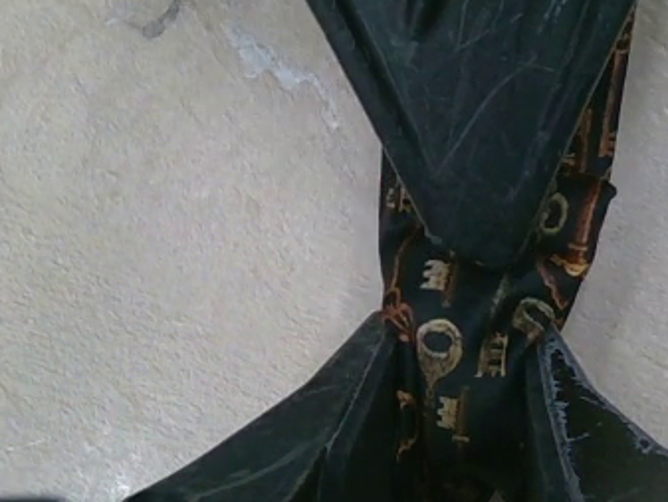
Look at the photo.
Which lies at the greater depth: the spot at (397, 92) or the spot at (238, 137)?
spot at (238, 137)
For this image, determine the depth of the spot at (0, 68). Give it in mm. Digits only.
177
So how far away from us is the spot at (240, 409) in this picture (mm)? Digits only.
163
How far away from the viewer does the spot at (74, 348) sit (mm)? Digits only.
170
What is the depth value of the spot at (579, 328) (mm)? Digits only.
151
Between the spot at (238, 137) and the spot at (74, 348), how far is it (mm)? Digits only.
48
